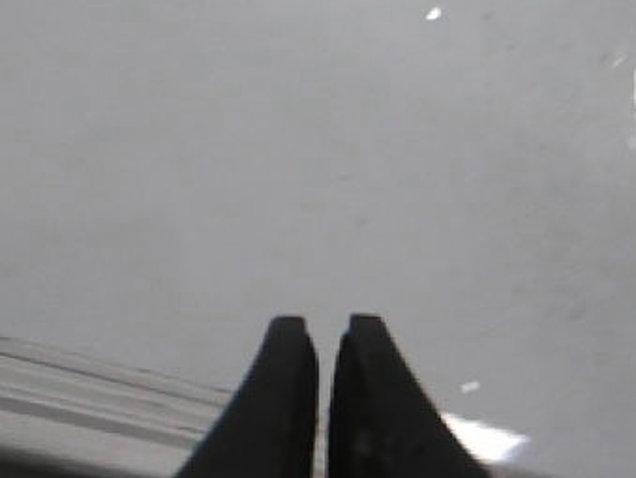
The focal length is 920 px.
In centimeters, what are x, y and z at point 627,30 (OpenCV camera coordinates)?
(7.7, -5.1, 22.5)

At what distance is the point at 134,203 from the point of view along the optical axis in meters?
0.167

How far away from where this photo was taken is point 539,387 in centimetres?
22.1

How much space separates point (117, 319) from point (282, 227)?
0.036 metres

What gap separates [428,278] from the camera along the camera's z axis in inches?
7.94

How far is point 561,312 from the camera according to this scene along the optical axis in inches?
8.77

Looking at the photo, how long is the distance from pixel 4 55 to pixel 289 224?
0.062m

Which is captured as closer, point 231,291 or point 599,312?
point 231,291

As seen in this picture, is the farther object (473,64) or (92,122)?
(473,64)

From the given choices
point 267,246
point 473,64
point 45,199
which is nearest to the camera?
point 45,199

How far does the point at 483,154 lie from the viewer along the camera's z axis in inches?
8.10

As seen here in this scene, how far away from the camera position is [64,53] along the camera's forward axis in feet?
0.517

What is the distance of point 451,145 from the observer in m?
0.201

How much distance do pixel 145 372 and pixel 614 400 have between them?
122 mm

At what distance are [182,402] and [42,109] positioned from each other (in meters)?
0.059

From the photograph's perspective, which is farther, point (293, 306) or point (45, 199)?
point (293, 306)

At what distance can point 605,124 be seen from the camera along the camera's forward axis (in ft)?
0.735

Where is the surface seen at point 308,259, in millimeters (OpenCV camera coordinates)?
(-2, 4, 186)

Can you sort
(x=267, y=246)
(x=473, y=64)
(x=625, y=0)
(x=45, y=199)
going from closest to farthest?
(x=45, y=199) → (x=267, y=246) → (x=473, y=64) → (x=625, y=0)

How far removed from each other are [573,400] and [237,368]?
0.090 meters

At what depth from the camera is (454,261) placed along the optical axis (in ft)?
0.673

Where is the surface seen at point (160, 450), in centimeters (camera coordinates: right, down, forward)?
(-2.8, 3.7, 17.3)

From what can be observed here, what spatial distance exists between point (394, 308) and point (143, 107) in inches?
2.72
